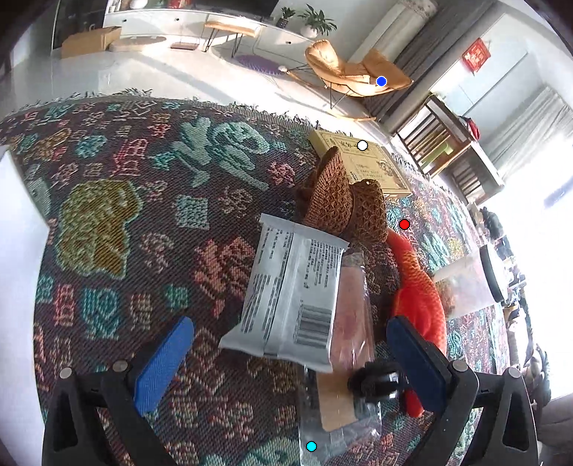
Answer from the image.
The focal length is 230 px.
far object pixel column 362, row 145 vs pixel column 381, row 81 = pixel column 381, row 81
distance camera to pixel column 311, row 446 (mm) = 134
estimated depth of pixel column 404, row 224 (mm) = 353
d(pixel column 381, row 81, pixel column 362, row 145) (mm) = 1826
